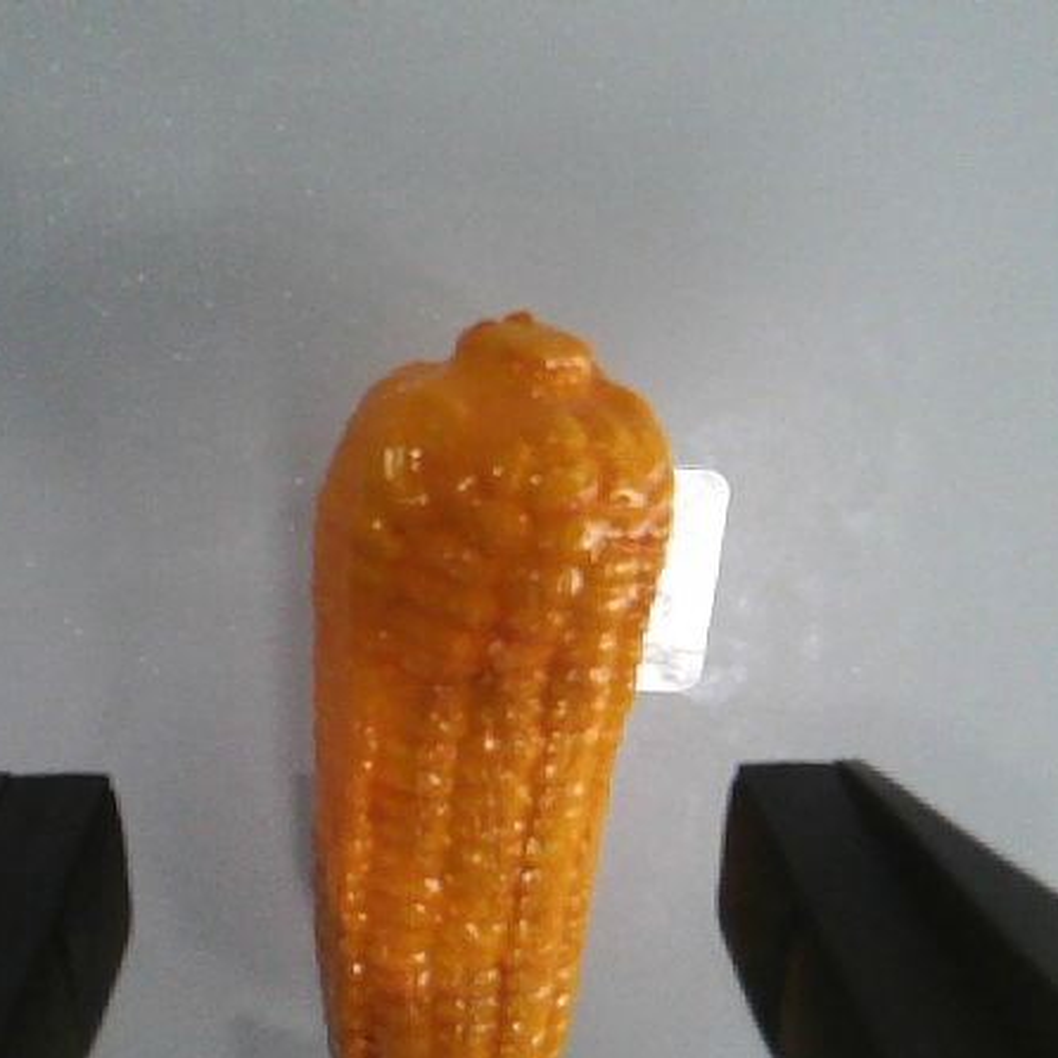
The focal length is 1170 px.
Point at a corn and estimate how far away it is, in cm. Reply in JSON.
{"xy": [492, 511], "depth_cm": 13.1}
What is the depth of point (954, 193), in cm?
16.4
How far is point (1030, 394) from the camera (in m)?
0.17
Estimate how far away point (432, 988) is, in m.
0.16
